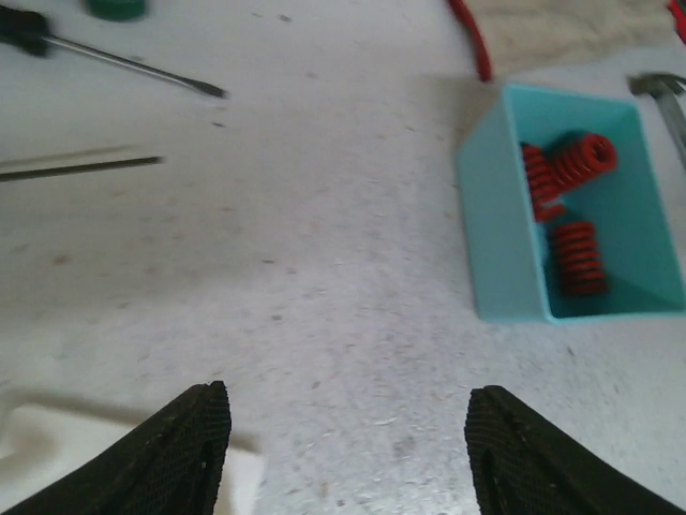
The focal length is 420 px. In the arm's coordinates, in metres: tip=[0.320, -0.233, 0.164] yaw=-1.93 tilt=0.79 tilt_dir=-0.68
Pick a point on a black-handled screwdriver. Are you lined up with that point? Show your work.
Black-handled screwdriver: pixel (25, 29)
Spot straight below the gripper: (273, 398)
Offset right in the image ≈ -0.148 m
Offset up in the image ≈ 0.194 m
Image right, in the arm's axes = (cos(yaw), sin(yaw)) = (cos(-1.93), sin(-1.93)) = (-0.352, -0.936)
Image up, in the arm's axes = (-sin(yaw), cos(yaw)) = (0.936, -0.352)
Move = offset right * image right + offset up * image up = -0.148 * (-0.352, -0.936) + 0.194 * (0.936, -0.352) = (0.234, 0.070) m
New position = tip + move = (0.320, -0.233) + (0.234, 0.070) = (0.554, -0.163) m
Distance to move = sqrt(0.234^2 + 0.070^2) = 0.244 m
Lined up (within 0.02 m)? 0.244 >= 0.02, so no
